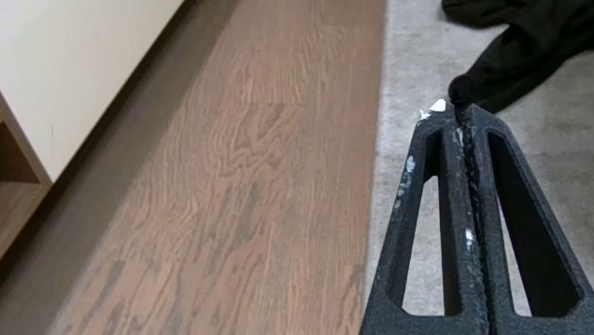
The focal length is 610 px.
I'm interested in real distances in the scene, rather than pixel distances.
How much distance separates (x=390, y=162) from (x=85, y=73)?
50.8cm

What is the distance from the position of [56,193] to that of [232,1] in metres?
0.669

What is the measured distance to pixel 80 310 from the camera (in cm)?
92.9

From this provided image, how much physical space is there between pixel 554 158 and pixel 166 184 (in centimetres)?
66.9

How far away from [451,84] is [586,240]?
0.386 meters

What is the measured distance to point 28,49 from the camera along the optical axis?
0.893 m

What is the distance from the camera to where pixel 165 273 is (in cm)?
95.3

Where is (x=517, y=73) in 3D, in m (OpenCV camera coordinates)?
(0.427, -0.185, 1.144)

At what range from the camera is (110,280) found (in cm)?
95.9

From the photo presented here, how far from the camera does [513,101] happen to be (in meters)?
1.128

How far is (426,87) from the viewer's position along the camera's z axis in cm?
119.8

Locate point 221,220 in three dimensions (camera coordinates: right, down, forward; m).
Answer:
(-0.121, 0.085, 1.017)

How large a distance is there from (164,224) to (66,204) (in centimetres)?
18.0

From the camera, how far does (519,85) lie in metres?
1.134

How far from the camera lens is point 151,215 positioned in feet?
3.428

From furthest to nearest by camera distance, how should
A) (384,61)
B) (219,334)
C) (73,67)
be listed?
(384,61)
(73,67)
(219,334)

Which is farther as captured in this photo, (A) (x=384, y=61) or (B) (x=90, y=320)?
(A) (x=384, y=61)

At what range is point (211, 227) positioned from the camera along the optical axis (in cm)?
100.6

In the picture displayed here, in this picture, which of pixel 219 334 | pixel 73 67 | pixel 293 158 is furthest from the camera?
pixel 293 158

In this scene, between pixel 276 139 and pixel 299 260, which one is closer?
pixel 299 260

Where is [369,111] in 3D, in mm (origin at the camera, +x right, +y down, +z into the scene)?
(135, -107, 1168)

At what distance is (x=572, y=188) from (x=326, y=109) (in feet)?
1.594

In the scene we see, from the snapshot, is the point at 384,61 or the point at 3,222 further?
the point at 384,61
